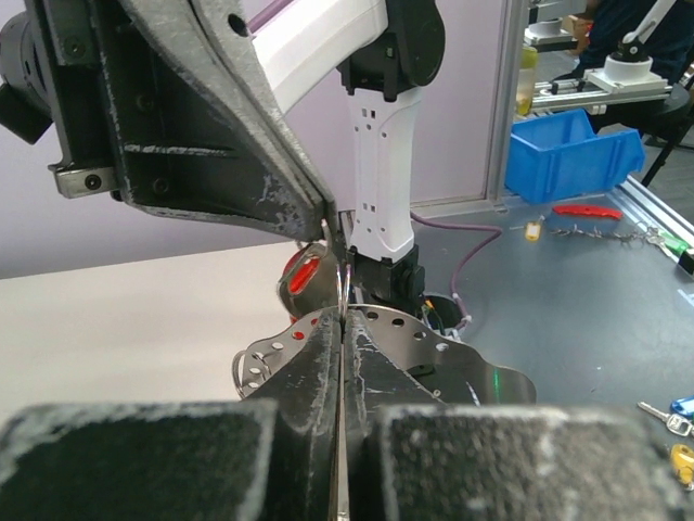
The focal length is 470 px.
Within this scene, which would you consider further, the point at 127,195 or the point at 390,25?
the point at 390,25

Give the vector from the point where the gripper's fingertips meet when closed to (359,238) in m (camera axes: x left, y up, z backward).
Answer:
(-0.016, 0.045, -0.408)

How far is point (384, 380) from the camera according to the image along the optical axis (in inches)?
3.49

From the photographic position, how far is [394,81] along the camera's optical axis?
0.42 meters

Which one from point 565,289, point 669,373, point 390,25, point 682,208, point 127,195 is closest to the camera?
point 127,195

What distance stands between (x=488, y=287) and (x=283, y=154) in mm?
628

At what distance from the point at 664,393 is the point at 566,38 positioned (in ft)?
4.45

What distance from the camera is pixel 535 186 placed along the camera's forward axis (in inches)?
33.67

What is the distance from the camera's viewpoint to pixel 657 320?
2.076ft

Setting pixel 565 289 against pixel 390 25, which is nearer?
pixel 390 25

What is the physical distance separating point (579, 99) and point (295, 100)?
1.14 meters

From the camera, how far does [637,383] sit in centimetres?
55.8

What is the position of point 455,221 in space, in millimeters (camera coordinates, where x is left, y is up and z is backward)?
(-202, 71, -864)

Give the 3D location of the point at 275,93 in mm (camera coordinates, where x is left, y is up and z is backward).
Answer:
(49, 114, -318)

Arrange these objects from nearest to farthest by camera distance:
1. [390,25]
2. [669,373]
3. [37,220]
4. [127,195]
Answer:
[127,195] → [390,25] → [669,373] → [37,220]

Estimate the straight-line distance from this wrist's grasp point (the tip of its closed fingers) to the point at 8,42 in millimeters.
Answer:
205

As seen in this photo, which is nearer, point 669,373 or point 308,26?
point 308,26

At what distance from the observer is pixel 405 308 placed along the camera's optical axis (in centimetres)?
58.7

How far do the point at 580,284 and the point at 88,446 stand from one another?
2.516 feet

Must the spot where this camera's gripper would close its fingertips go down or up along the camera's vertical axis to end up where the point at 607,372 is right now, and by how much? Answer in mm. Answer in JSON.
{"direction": "down", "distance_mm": 121}

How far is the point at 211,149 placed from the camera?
0.15m

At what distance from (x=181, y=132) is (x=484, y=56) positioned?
28.30 inches

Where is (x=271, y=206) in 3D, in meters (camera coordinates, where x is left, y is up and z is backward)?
(0.024, 0.017, -0.146)

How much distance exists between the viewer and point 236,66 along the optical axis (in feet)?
0.49

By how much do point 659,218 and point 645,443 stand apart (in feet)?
3.11

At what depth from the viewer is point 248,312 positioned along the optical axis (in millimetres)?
722

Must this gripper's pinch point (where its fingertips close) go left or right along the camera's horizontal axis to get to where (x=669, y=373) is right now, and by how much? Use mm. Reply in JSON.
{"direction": "right", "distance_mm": 397}
